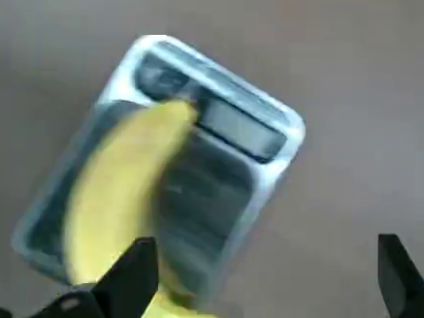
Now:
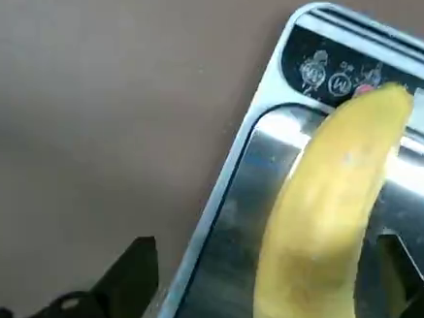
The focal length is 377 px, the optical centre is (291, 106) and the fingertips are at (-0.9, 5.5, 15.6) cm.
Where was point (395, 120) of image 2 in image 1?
[179, 121]
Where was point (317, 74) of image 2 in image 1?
[155, 81]
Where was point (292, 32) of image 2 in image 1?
[144, 53]
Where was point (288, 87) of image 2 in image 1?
[134, 87]
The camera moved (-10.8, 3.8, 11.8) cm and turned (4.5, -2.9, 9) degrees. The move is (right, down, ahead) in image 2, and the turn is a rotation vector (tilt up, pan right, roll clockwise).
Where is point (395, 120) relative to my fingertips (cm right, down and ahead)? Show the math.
Match in image 1: (179, 121)
Lens distortion: small
With the camera's turn undone = (179, 121) rotated by (-4.5, 2.9, -9) degrees = (205, 166)
Shift in x = 205 - 395 = -190 px
Pixels from centre = 205 - 291 = -86 px
Depth = (focal length * move right - pixels from centre * move ahead) / shift = (377 * (-10.8) - (-86) * 11.8) / (-190) = (-4071.6 - (-1014.8)) / (-190) = -3056.8 / (-190) = 16.1 cm
Right of the camera = (x - centre x) * depth / focal length = (395 - 291) * 16.1 / 377 = 4.4 cm
Down from the camera = (y - centre y) * depth / focal length = (120 - 106) * 16.1 / 377 = 0.6 cm
Offset = (right, down, depth) - fingertips = (4.4, 0.6, 16.1) - (-0.9, 5.5, 15.6) = (5.3, -4.9, 0.5) cm
Would closing now pinch that exact spot? no
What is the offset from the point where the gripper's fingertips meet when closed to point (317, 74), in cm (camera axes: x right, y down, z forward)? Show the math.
Match in image 1: (155, 81)
Lens distortion: small
With the camera's turn undone = (155, 81) rotated by (-4.5, 2.9, -9) degrees = (176, 130)
Shift in x = 176 - 317 = -141 px
Pixels from centre = 176 - 291 = -115 px
Depth = (focal length * move right - pixels from centre * move ahead) / shift = (377 * (-10.8) - (-115) * 11.8) / (-141) = (-4071.6 - (-1357)) / (-141) = -2714.6 / (-141) = 19.3 cm
Right of the camera = (x - centre x) * depth / focal length = (317 - 291) * 19.3 / 377 = 1.3 cm
Down from the camera = (y - centre y) * depth / focal length = (74 - 106) * 19.3 / 377 = -1.6 cm
Offset = (right, down, depth) - fingertips = (1.3, -1.6, 19.3) - (-0.9, 5.5, 15.6) = (2.2, -7.1, 3.7) cm
Would closing now pinch that exact spot? no
